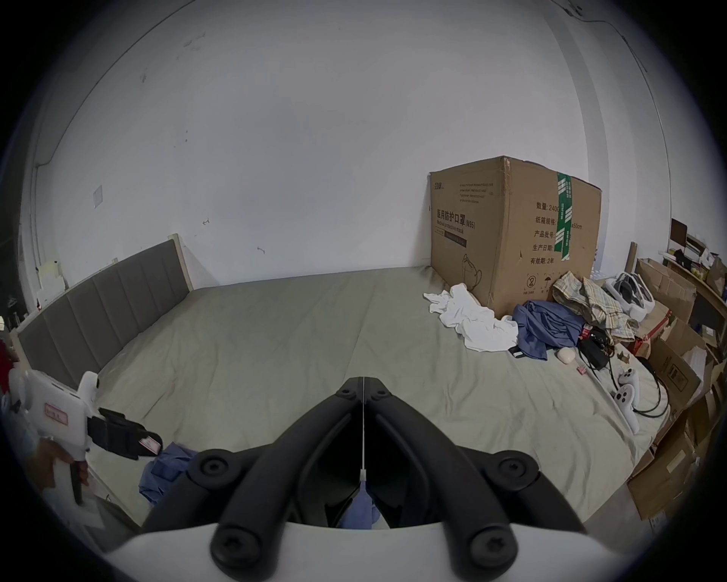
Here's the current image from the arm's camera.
Operator: Determine whether point (472, 271) is located at a distance greater than 10in from the camera. Return JSON.
Robot: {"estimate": true}
Operator: Is the distance from the camera to point (313, 207) greater than the distance to point (304, 385)? Return JSON.
Robot: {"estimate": true}
Operator: What's the depth to point (428, 221)? Use inches. Return JSON.
Robot: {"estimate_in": 42.1}
Operator: Distance of point (472, 271) relative to point (280, 122)? Use inches. Return JSON.
Robot: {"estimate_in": 44.2}
Operator: From the viewpoint of this shot, is point (200, 439) under 5.1in away? Return JSON.
Robot: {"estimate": false}
Operator: Depth of point (449, 243) from the viewer? Use inches. Return JSON.
Robot: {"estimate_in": 34.0}
Operator: How far away from the viewer does point (280, 122) sit? Use inches. Return JSON.
Robot: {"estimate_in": 31.9}
Operator: how far between point (304, 385) and point (428, 221)
Use inches. Return JSON.
Robot: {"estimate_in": 38.6}
